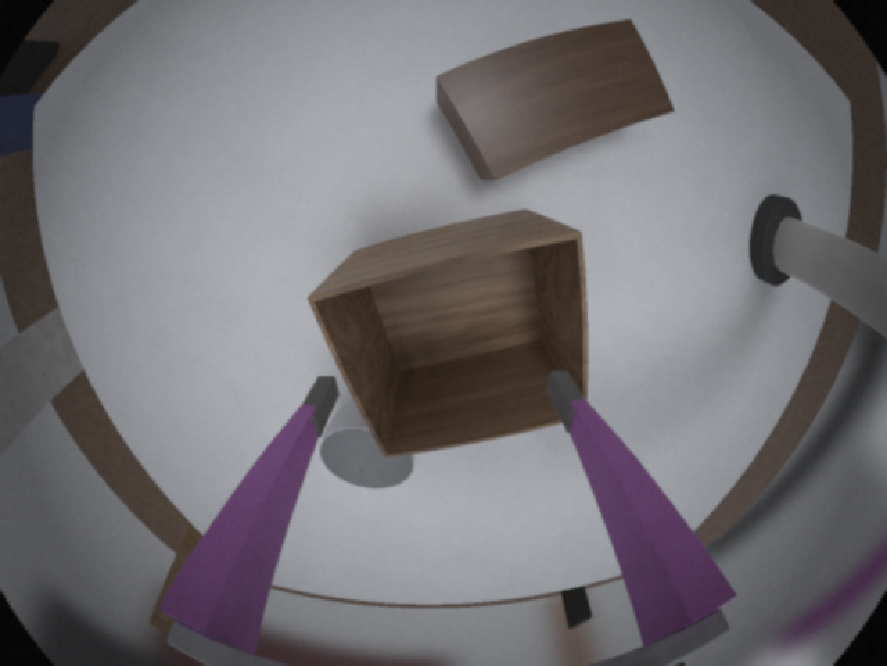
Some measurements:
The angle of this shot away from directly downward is 28°.
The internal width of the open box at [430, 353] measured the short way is 9.2 cm.
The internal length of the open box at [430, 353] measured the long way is 10.7 cm.
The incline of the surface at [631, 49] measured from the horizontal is 0°.
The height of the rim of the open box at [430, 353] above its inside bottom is 8.2 cm.
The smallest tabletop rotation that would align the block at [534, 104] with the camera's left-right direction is 28°.
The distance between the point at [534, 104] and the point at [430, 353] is 17.2 cm.
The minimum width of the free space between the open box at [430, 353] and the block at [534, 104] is 2.3 cm.
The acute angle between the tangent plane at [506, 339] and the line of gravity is 89°.
